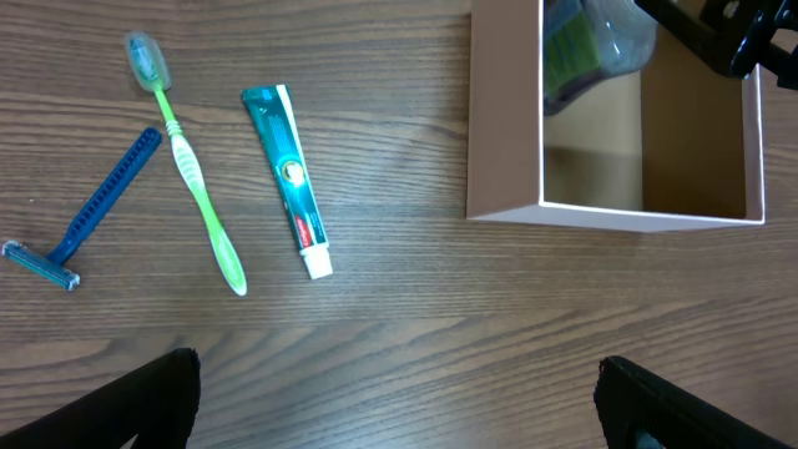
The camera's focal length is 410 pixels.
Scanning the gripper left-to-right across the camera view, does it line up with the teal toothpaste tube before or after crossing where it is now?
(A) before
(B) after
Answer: A
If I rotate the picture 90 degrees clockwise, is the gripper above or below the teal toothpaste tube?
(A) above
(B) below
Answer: B
